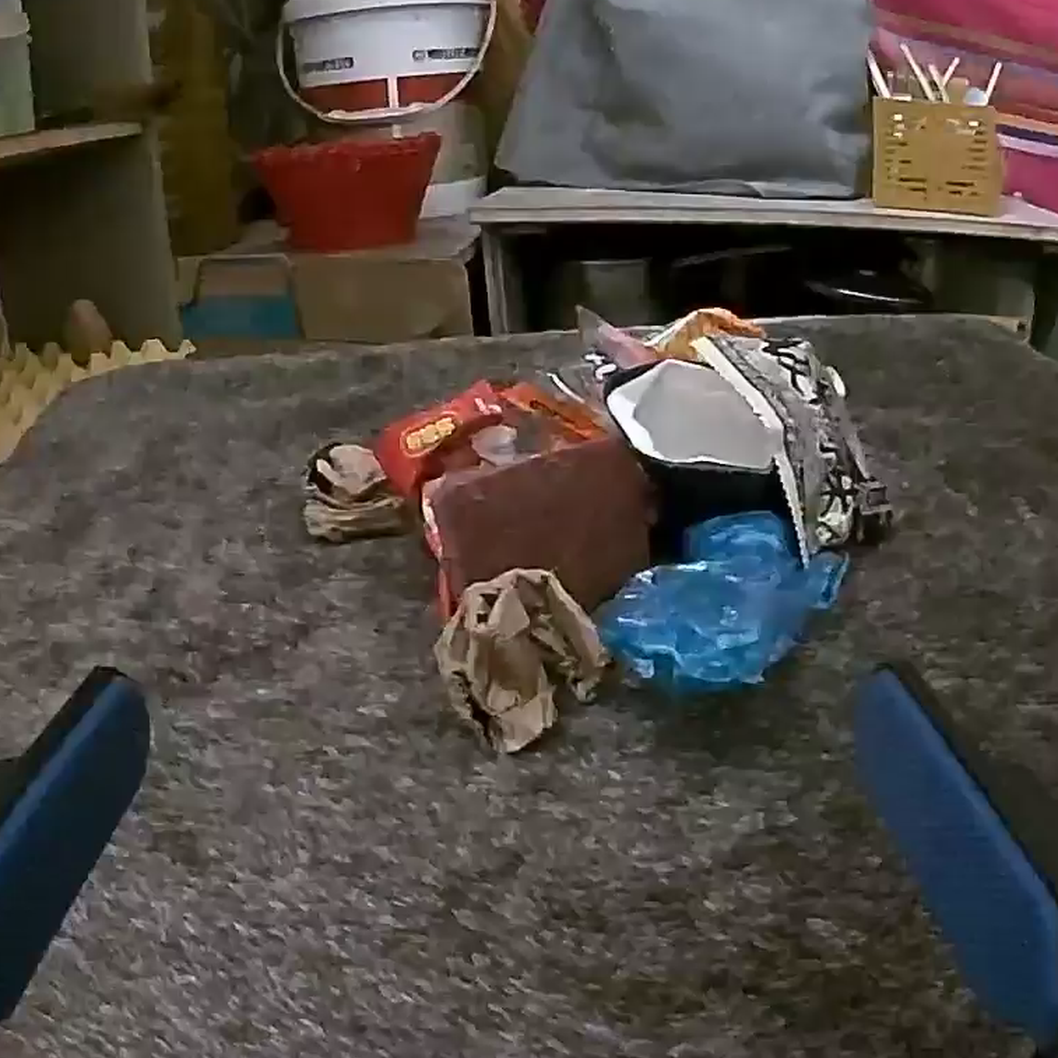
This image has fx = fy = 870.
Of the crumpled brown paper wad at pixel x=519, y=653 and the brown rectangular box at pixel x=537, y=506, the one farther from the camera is the brown rectangular box.
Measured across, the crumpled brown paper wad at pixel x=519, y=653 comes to 0.050 m.
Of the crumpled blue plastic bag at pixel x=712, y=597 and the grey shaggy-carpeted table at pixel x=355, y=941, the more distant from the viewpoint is the crumpled blue plastic bag.
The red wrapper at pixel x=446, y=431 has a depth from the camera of 0.315 m.
